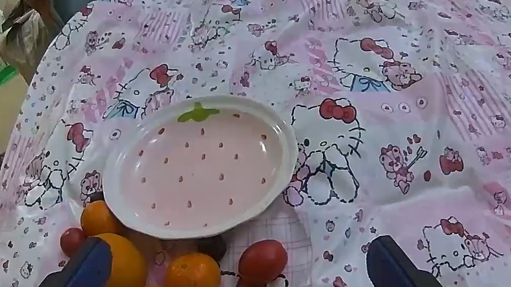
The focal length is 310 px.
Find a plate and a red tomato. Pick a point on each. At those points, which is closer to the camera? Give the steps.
Plate: pixel (205, 164), depth ~ 33.1 cm
Red tomato: pixel (264, 260), depth ~ 21.9 cm
Compare the depths: 21.9 < 33.1
Answer: red tomato
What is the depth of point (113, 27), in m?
0.552
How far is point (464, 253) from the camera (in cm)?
19.2
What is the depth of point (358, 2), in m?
0.470
